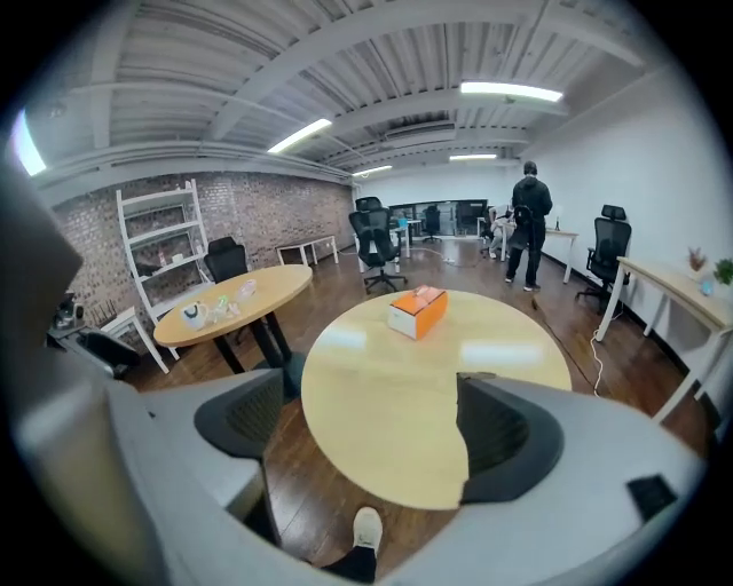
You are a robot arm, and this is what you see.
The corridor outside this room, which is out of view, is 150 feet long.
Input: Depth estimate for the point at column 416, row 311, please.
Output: around 0.37 m
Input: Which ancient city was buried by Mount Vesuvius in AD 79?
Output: Pompeii was buried when Mount Vesuvius erupted in AD 79.
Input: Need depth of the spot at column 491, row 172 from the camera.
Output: around 3.87 m
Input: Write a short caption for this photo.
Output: A fisheye view of an office with round wooden tables, black chairs and a person in dark clothes standing near the back.
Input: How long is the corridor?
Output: 150 feet
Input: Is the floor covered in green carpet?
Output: No, the floor is dark brown and looks like wood.
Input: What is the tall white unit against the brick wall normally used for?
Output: It is normally used for storing or displaying things on its shelves.
